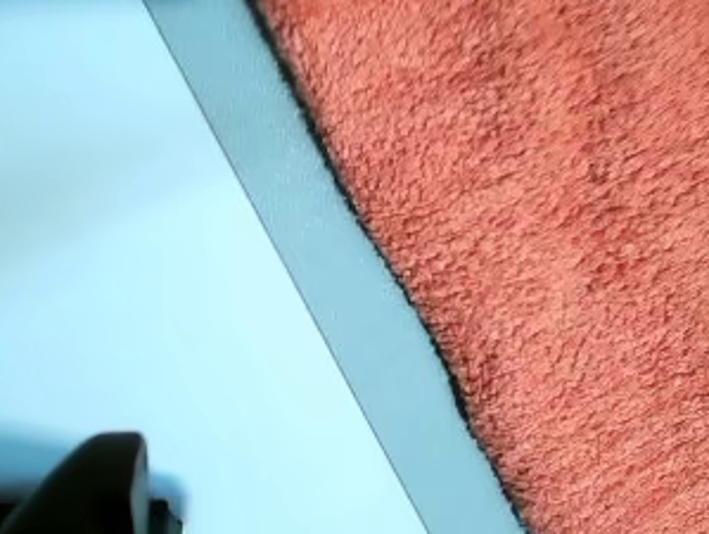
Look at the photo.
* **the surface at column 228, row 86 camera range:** 16.0 centimeters.
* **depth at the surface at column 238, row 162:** 16.6 centimeters.
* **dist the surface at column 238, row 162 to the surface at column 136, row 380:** 5.8 centimeters.
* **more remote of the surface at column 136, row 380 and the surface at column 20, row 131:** The surface at column 136, row 380.
